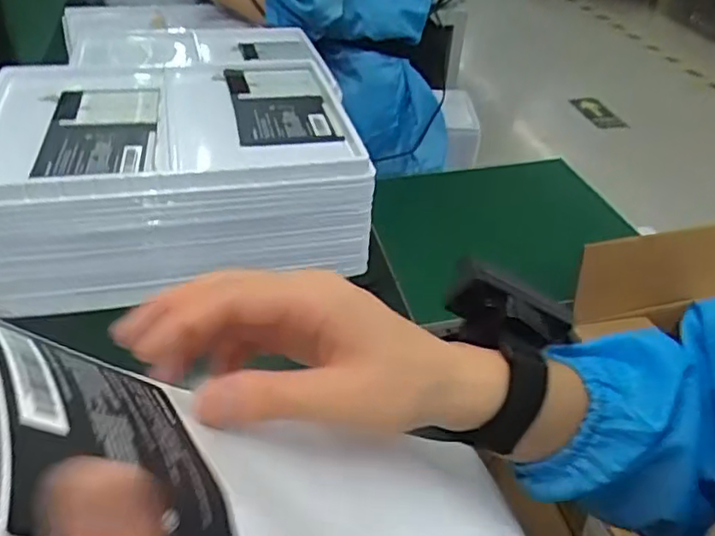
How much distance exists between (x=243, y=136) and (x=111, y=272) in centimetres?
16.2

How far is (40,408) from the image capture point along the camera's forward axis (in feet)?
0.551

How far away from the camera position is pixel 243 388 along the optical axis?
0.258 meters

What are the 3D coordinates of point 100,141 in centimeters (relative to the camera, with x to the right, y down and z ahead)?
(-21.5, -10.6, 52.9)

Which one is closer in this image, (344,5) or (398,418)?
(398,418)

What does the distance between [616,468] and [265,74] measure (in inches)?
20.33

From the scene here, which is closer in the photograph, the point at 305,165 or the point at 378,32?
the point at 305,165

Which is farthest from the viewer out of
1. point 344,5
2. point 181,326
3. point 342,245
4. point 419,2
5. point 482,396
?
point 419,2

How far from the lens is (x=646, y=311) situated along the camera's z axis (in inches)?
38.56

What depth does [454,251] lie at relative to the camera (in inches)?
51.36

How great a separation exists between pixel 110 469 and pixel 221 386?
118 millimetres

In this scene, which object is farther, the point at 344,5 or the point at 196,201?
the point at 344,5

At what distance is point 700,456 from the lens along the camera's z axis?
0.342 metres

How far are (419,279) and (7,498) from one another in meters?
1.182

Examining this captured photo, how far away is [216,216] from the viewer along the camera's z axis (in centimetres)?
51.9

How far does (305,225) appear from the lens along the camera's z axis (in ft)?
1.793

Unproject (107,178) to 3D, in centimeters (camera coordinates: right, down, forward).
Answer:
(-19.1, -6.8, 48.1)

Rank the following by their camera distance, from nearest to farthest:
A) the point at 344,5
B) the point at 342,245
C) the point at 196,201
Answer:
the point at 196,201
the point at 342,245
the point at 344,5

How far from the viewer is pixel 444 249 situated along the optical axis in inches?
50.81

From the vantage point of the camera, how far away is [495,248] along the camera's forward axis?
1.286 meters

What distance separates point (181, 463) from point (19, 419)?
0.058 metres

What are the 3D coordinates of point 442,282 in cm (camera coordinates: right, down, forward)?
(17.4, 3.1, 131.1)

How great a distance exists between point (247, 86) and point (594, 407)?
463 mm
